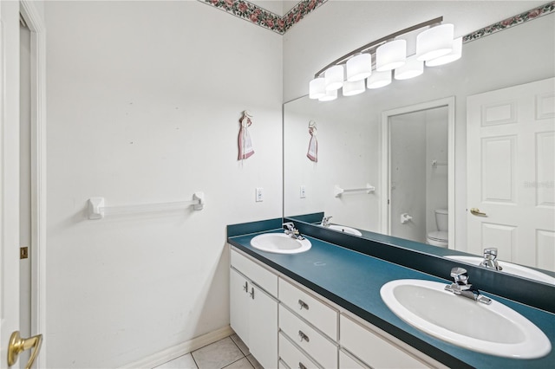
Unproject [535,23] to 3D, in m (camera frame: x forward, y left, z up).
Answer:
(1.01, -1.03, 0.64)

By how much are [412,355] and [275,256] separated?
33.7 inches

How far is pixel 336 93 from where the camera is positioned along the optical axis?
1825mm

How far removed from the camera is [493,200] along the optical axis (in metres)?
1.11

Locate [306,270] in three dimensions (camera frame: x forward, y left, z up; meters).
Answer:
(1.33, -0.15, -0.45)

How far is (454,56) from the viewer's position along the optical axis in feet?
4.00

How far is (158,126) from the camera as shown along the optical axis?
1679 mm

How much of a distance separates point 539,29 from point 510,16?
139 mm

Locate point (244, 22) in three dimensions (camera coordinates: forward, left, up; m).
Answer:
(2.05, 0.27, 1.32)

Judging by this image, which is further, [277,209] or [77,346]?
[277,209]

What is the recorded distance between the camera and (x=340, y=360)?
1050 millimetres

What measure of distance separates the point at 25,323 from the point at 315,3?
2.76 metres

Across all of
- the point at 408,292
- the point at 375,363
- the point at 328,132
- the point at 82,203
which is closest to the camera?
the point at 375,363

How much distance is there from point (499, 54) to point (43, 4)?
2.24m

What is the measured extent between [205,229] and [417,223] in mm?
1405

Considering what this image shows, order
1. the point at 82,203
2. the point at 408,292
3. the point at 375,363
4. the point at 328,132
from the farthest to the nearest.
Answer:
the point at 328,132
the point at 82,203
the point at 408,292
the point at 375,363

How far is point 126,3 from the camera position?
1.57m

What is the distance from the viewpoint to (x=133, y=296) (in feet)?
5.33

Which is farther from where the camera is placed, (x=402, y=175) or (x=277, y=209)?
(x=277, y=209)

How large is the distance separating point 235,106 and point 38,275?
1.58 metres

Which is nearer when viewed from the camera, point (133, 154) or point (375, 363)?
point (375, 363)

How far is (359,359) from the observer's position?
3.19ft

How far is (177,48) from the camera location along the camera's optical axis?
68.9 inches
